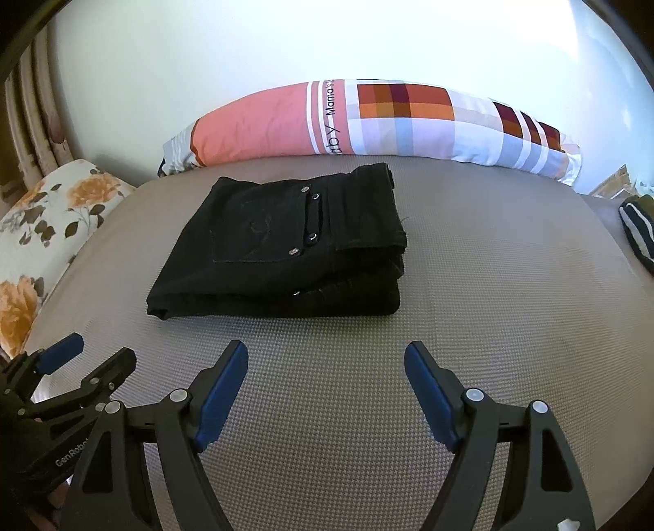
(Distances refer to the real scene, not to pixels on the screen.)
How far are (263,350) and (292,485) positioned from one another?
4.49 inches

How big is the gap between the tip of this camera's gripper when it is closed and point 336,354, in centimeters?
7.0

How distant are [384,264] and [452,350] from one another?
91 millimetres

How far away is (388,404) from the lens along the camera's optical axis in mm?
162

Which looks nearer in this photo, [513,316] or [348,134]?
[513,316]

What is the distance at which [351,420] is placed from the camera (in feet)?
0.517

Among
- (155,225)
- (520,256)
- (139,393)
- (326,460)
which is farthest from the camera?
(155,225)

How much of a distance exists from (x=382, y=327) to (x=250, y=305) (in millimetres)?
114

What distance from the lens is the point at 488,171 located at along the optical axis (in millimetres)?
388

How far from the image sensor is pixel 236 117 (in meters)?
0.433

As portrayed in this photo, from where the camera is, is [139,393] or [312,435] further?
[139,393]

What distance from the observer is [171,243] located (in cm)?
32.6

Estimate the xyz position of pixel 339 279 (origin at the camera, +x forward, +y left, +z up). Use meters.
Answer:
(0.196, -0.010, -0.001)

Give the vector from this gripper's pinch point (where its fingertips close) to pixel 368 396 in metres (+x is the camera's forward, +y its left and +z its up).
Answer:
(0.039, -0.030, -0.051)

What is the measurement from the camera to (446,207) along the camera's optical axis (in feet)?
1.030

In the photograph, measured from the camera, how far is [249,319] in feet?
0.739

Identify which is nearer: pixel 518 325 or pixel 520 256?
pixel 518 325

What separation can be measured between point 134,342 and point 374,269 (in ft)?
0.858

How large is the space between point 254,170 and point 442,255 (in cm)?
38.1

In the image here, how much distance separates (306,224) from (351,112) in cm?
27.4

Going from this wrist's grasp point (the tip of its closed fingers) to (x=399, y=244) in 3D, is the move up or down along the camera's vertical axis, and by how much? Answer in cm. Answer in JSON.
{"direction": "up", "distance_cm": 6.2}

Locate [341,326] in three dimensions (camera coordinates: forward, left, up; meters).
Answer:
(0.212, -0.013, -0.042)

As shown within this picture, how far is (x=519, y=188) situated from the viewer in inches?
13.58

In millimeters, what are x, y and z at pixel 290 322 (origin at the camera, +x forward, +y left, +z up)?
(219, 31, -40)

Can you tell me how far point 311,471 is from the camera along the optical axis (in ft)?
0.441

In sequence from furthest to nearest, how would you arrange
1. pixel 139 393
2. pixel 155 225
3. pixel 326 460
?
pixel 155 225
pixel 139 393
pixel 326 460

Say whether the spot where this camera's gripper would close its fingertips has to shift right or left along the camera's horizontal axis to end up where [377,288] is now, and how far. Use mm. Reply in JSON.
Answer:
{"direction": "right", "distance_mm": 39}
